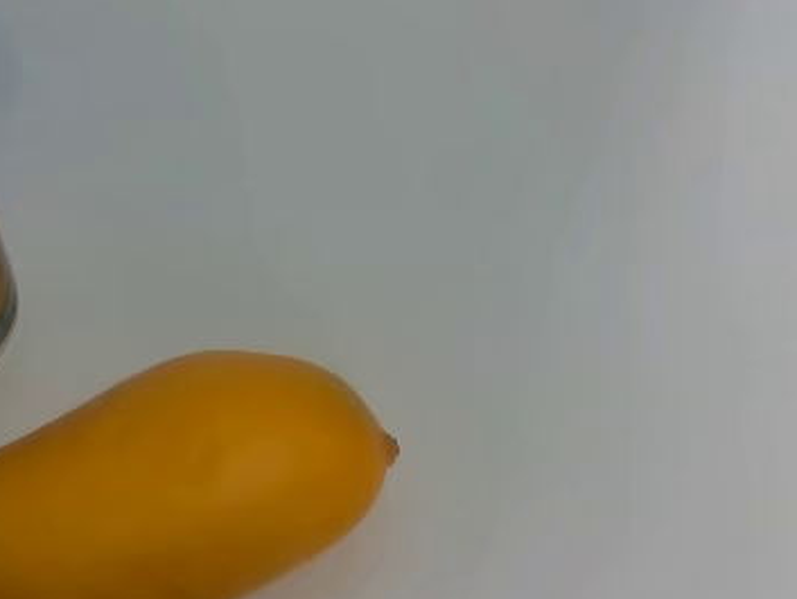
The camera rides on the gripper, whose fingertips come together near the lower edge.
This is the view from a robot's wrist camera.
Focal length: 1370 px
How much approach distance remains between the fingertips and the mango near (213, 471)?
~19.8 centimetres
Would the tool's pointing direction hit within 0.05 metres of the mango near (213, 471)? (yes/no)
no
